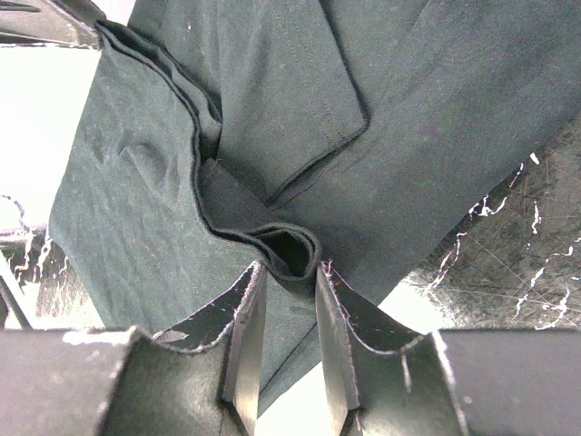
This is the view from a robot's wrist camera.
point (385, 133) z-depth (m):
0.159
depth reading for point (17, 158) (m):
0.401
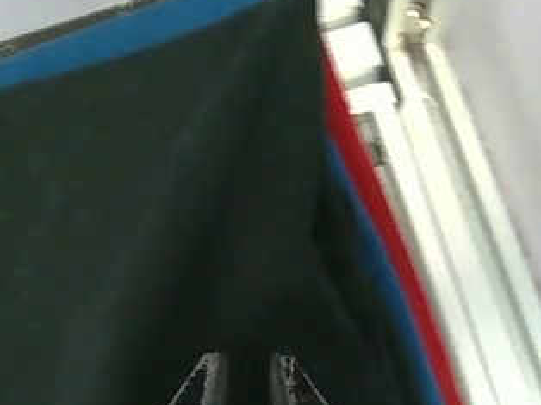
point (145, 83) z-depth (m):
0.227
depth reading for point (374, 231) (m):
0.214
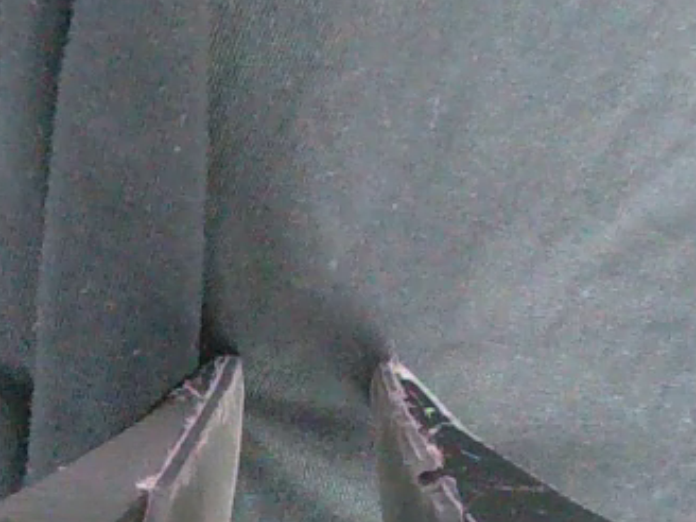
point (410, 506) z-depth (m):
0.111
depth reading for point (196, 107) (m):
0.122
